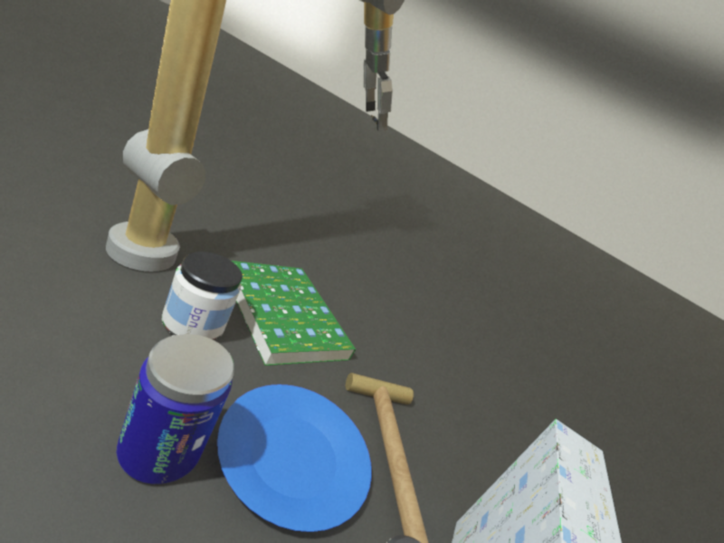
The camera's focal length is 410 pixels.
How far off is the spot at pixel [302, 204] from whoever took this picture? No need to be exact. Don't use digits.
one thousand two hundred fifty millimetres
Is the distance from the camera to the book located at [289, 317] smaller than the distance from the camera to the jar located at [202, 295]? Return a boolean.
false
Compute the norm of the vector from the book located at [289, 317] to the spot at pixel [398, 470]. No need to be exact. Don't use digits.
two hundred ninety-four millimetres
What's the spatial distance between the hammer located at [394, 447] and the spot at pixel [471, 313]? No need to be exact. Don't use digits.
six hundred forty-eight millimetres
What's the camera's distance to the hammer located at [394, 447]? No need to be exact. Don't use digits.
five hundred fifty-three millimetres
